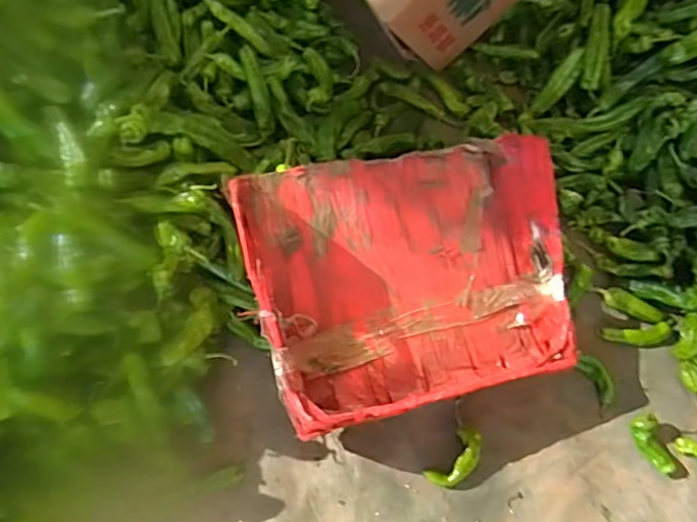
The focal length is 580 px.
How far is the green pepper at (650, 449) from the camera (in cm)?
109.1
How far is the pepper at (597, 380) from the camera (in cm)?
114.4
